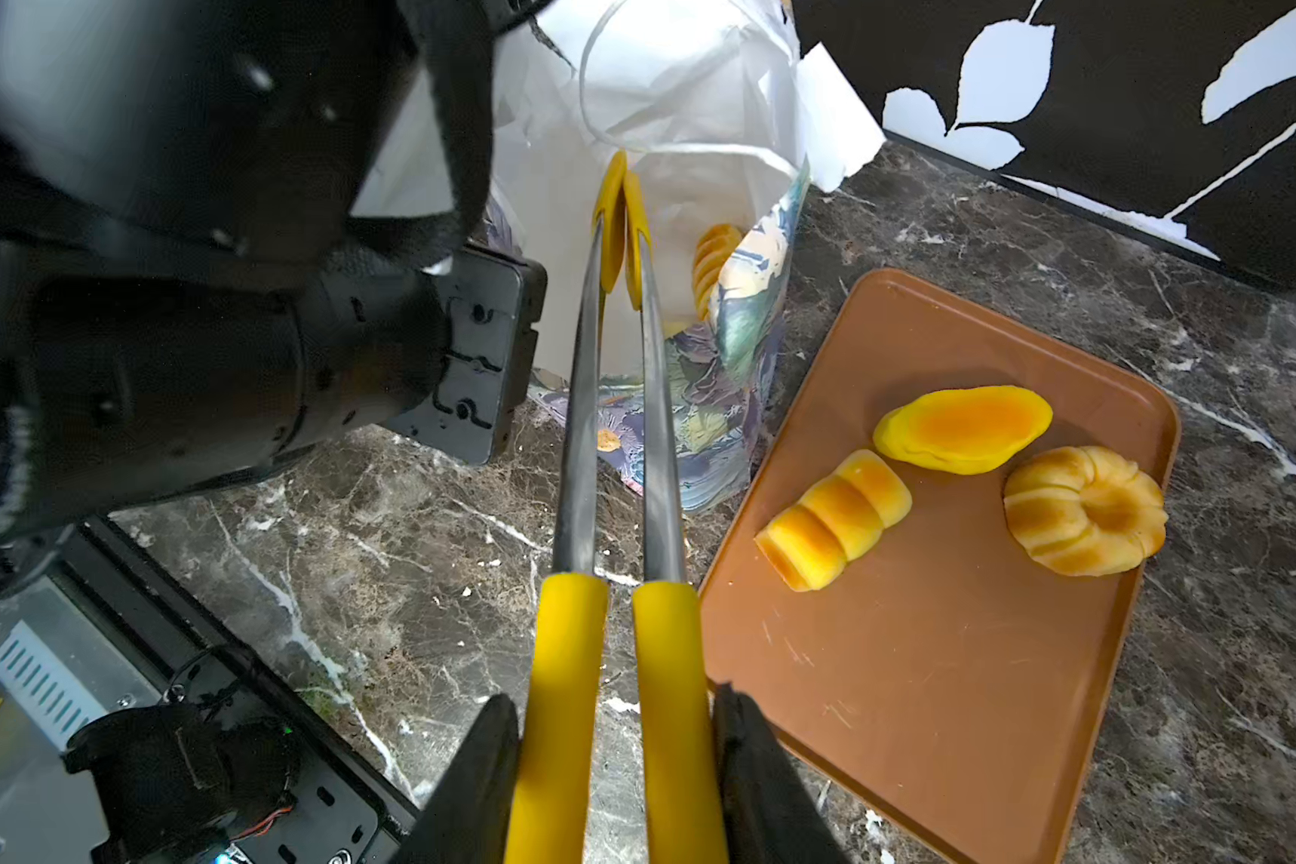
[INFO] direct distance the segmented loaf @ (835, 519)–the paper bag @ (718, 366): 7 in
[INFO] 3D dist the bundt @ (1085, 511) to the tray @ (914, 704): 7 in
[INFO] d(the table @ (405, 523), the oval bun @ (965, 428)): 18 in
